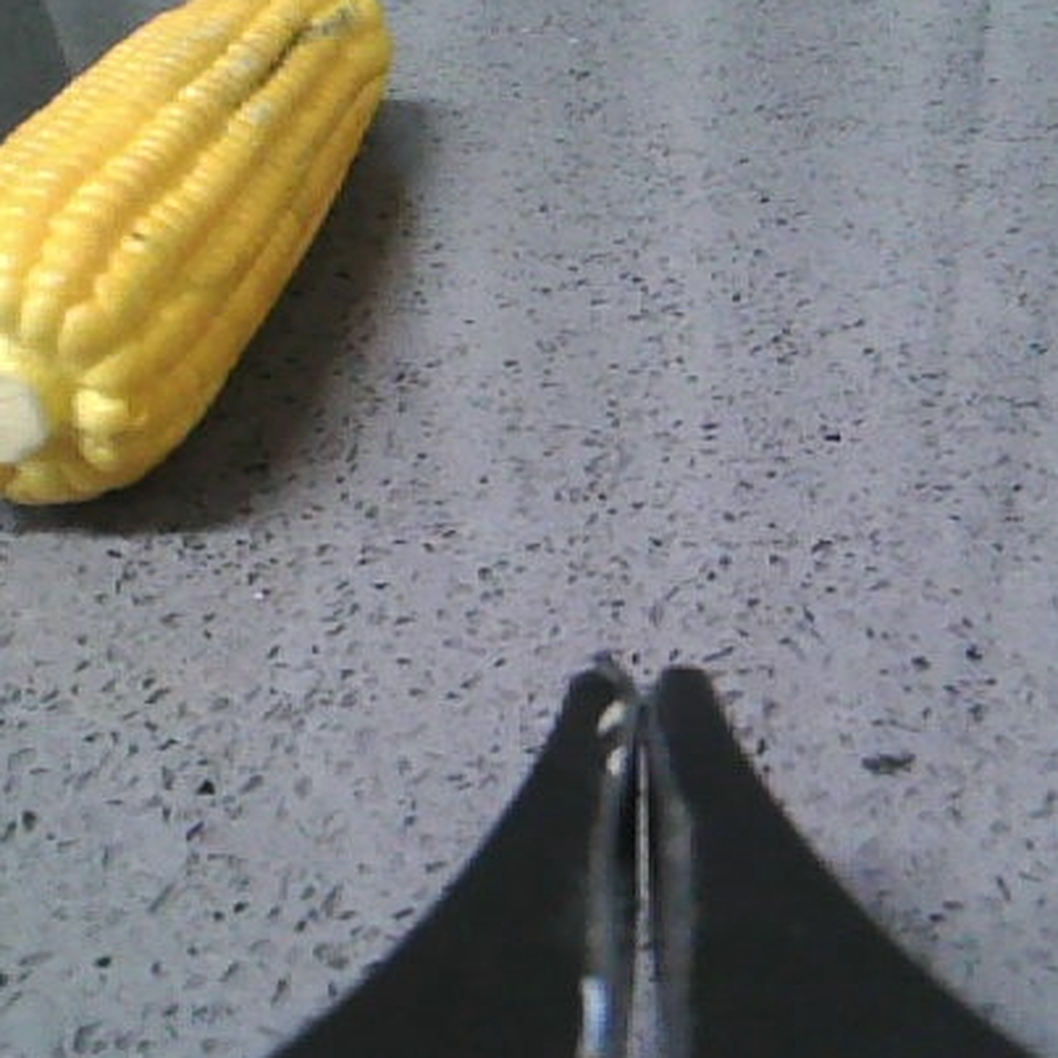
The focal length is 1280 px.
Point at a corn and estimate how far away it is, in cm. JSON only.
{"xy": [64, 313], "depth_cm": 17.4}
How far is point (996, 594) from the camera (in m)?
0.18
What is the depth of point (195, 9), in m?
0.25
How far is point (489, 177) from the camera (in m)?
0.29
